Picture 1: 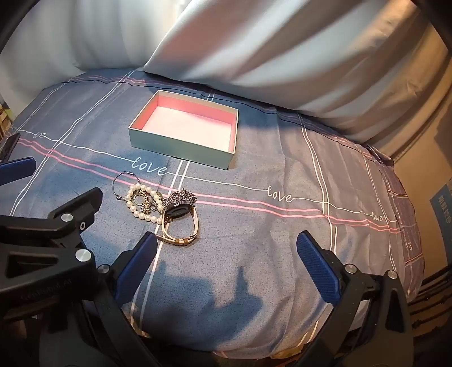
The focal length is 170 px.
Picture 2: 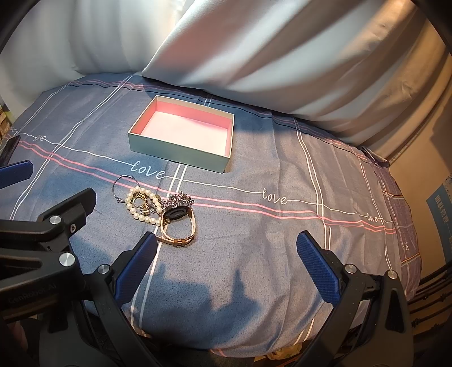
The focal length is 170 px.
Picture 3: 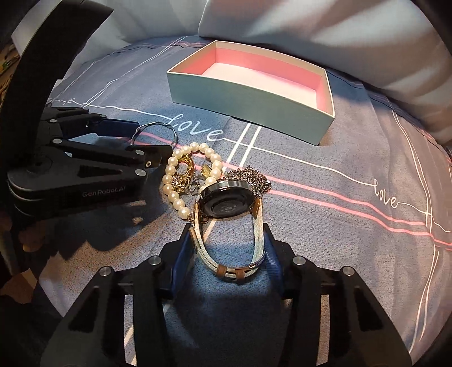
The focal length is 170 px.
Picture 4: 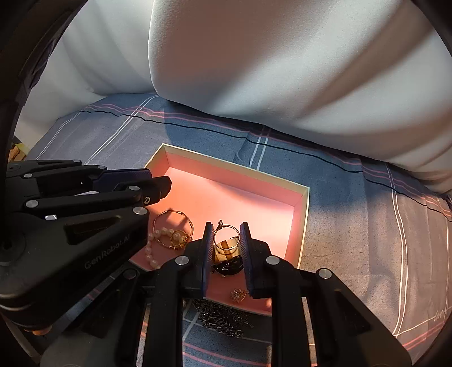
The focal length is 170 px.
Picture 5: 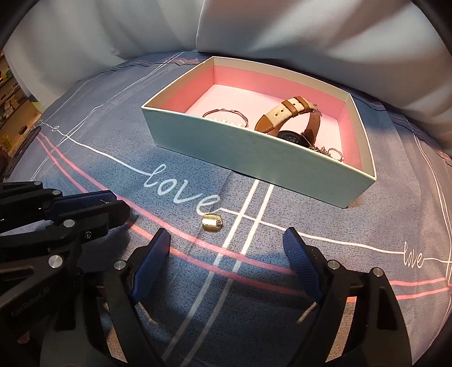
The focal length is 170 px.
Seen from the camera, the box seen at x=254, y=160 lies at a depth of 0.13 m.
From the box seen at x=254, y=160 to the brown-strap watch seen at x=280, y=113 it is 0.04 m.
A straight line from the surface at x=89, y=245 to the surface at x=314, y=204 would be 0.19 m long.
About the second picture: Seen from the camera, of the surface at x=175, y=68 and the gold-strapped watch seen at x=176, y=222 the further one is the surface at x=175, y=68.
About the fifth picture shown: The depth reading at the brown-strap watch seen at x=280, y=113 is 0.12 m.
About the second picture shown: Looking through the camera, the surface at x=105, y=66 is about 0.42 m away.
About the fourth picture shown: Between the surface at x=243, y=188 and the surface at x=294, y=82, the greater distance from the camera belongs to the surface at x=243, y=188.
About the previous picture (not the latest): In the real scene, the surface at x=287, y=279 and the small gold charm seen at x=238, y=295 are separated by 0.13 m, point to point.
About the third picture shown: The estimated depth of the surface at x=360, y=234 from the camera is 0.12 m.
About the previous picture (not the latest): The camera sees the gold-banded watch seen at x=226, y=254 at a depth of 0.14 m.
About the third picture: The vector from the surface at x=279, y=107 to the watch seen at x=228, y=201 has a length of 0.12 m.
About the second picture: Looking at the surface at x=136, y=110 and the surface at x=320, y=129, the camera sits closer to the surface at x=136, y=110.
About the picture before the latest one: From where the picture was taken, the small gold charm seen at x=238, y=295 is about 0.16 m away.
